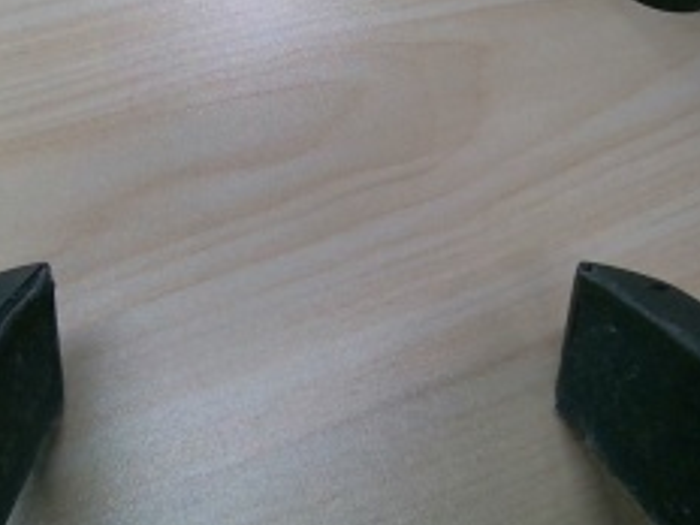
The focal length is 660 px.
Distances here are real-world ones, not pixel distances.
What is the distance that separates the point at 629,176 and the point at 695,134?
19 millimetres

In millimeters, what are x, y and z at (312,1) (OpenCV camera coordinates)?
(-9, -59, 147)

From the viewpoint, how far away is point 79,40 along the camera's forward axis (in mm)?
133

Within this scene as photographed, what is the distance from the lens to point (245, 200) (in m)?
0.120

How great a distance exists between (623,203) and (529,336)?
35 mm

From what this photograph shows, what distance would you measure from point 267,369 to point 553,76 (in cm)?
8.8

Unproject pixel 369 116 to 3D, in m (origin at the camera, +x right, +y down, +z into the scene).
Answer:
(0.003, -0.029, 0.133)

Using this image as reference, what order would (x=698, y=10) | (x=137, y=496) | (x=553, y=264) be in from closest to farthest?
(x=137, y=496) → (x=553, y=264) → (x=698, y=10)

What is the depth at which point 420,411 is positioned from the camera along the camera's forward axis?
106mm

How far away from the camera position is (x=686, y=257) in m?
0.127

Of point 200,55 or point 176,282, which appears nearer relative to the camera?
point 176,282

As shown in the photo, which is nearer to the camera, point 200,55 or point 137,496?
point 137,496

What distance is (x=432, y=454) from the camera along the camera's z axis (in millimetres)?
103

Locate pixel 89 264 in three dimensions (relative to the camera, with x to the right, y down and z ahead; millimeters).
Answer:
(-46, 0, 109)

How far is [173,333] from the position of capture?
4.17 inches

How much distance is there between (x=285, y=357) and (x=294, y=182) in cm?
3.5

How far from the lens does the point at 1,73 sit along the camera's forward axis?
12.6 centimetres

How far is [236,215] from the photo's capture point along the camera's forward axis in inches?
4.65

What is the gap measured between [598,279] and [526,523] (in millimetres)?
39

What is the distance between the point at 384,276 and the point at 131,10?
0.083 m

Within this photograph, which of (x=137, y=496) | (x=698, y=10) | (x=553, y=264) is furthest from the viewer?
(x=698, y=10)

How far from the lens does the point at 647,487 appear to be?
80 millimetres
